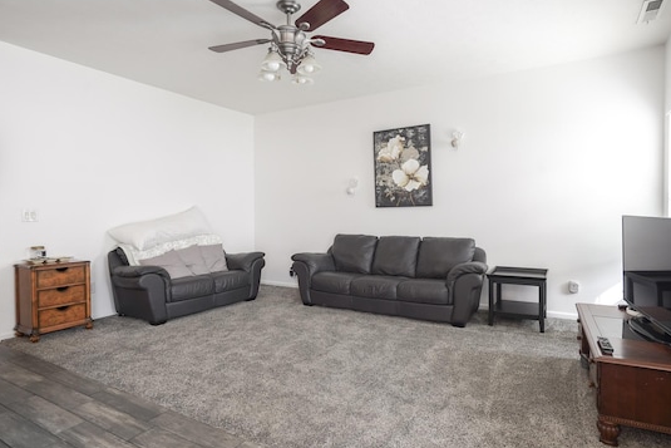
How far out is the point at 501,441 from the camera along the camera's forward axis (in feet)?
6.07

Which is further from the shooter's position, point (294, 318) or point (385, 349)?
point (294, 318)

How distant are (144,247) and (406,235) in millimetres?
3215

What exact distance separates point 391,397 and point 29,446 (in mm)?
1951

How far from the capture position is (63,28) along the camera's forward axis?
3.31 m

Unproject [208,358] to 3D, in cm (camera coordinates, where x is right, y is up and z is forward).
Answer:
(-102, -109, 308)

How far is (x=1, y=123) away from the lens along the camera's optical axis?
366 cm

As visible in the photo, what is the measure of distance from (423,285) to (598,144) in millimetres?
2366

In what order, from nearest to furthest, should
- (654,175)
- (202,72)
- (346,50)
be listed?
(346,50), (654,175), (202,72)

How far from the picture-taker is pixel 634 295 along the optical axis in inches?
96.0

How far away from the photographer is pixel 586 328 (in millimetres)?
2350

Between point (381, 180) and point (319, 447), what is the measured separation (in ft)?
12.1

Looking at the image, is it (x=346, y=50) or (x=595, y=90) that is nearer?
(x=346, y=50)

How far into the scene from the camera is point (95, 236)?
4388mm

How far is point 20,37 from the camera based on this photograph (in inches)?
138

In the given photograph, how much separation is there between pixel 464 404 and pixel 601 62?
372cm

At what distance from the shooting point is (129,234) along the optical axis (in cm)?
441

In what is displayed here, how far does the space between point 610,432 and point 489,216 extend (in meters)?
2.86

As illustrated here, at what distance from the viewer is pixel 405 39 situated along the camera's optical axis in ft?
11.0

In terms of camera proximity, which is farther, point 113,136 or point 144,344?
point 113,136

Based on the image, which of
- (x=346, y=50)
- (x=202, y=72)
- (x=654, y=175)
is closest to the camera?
(x=346, y=50)

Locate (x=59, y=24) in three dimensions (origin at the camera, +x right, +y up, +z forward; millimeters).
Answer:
(-2326, 1692, 3239)

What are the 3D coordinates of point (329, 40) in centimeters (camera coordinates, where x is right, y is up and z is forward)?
(-4, 134, 268)
